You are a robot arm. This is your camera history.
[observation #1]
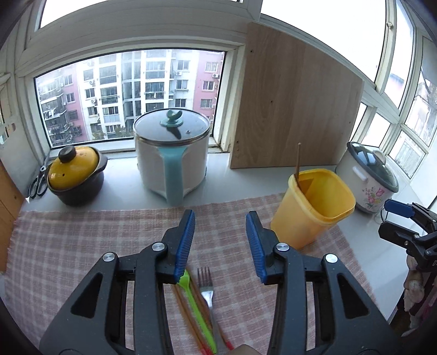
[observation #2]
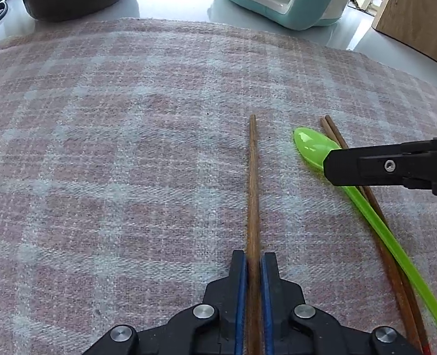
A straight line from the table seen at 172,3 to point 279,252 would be 284 millimeters long.
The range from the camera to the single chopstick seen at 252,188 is 144 millimeters.
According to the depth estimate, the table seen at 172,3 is 255 millimeters from the camera.
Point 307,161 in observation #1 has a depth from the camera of 569 millimeters.
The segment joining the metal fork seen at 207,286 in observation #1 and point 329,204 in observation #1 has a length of 310 millimeters.
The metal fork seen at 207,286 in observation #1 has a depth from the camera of 240 millimeters.
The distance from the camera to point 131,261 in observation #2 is 120 millimeters.
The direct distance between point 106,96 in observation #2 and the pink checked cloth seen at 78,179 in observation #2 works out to 66 millimeters.
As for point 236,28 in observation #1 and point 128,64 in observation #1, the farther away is point 128,64 in observation #1.
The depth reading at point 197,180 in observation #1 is 388 millimeters.
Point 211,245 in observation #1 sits 304 millimeters from the camera.
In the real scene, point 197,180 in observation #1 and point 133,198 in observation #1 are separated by 160 millimeters, point to point.
